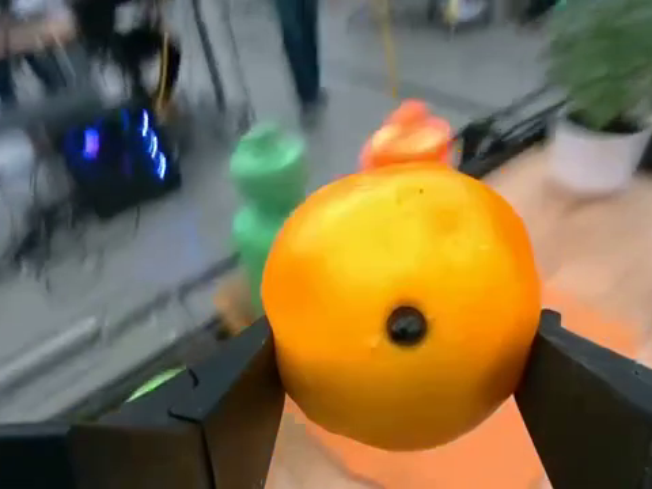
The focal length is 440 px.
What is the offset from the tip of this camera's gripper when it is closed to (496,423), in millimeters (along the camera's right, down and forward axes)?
(105, 107, 196)

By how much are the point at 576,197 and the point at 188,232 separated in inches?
72.99

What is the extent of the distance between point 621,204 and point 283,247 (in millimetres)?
516

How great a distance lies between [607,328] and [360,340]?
1.178 ft

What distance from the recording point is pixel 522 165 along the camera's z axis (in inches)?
22.35

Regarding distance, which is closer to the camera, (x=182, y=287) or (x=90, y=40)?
(x=182, y=287)

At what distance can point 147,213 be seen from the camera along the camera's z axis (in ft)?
7.511

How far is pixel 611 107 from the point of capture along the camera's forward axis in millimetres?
389

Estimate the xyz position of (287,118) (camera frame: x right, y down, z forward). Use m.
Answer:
(-0.257, -0.848, 3.006)

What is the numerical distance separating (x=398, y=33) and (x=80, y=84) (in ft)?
9.977

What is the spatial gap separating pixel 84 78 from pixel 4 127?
466 millimetres

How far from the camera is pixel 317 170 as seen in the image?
2384mm

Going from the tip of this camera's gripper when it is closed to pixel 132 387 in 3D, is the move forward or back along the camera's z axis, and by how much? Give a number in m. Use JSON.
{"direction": "forward", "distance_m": 0.244}

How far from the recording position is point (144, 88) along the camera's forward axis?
2732mm

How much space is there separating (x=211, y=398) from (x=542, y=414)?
63mm

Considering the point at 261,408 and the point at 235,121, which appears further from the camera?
the point at 235,121

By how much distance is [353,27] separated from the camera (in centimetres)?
462.0

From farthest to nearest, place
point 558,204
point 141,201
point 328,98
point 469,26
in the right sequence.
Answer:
point 469,26
point 328,98
point 141,201
point 558,204

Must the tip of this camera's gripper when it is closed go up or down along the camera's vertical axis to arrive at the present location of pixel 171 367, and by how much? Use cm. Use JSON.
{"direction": "down", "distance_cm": 8.1}

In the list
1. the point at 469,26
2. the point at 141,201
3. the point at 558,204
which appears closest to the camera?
the point at 558,204

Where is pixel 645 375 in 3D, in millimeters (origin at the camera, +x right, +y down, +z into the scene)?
(50, 21, 66)

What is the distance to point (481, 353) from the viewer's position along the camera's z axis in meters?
0.078

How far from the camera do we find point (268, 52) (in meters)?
4.278

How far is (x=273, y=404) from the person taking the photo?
89 millimetres

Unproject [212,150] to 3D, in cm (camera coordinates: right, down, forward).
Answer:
(-69.5, -58.2, 276.9)

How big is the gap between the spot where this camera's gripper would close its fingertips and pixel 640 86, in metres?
0.397

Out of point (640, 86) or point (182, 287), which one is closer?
point (640, 86)
